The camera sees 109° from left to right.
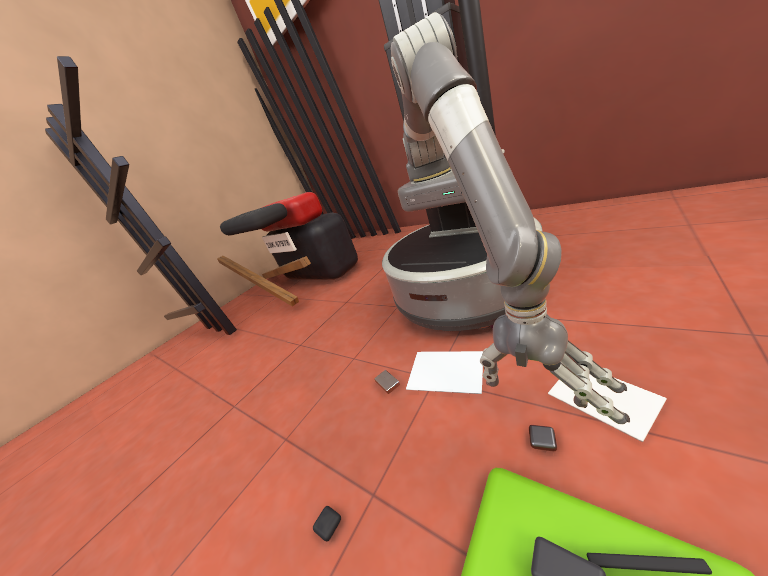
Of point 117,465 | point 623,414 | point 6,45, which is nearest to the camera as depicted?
point 623,414

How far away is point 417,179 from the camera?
886 millimetres

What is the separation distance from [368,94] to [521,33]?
981mm

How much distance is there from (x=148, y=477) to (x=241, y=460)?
1.118 ft

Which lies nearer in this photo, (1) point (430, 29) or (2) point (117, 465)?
(1) point (430, 29)

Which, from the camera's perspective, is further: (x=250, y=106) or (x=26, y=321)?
(x=250, y=106)

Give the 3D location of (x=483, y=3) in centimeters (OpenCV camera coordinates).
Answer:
(50.4, -144.2, 137.8)

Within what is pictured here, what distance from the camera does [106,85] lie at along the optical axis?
5.161ft

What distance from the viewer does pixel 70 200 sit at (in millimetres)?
1475

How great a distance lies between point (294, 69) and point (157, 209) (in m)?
1.364

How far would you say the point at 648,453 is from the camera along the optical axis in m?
0.515

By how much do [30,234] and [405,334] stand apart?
6.392ft

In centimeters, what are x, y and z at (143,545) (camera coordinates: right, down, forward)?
(-59.7, 63.9, 67.4)

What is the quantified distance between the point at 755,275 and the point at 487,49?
4.960ft

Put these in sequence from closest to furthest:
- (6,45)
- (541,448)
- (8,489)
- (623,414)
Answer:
(623,414) → (541,448) → (8,489) → (6,45)

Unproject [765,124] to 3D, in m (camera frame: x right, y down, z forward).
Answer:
(1.591, -0.682, 1.134)

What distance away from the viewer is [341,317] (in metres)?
1.347

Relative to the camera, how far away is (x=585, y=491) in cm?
49.8

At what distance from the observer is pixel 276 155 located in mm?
2416

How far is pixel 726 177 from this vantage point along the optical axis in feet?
4.155

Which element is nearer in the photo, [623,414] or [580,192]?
[623,414]

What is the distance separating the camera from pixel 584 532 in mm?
419

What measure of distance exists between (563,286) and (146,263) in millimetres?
1899
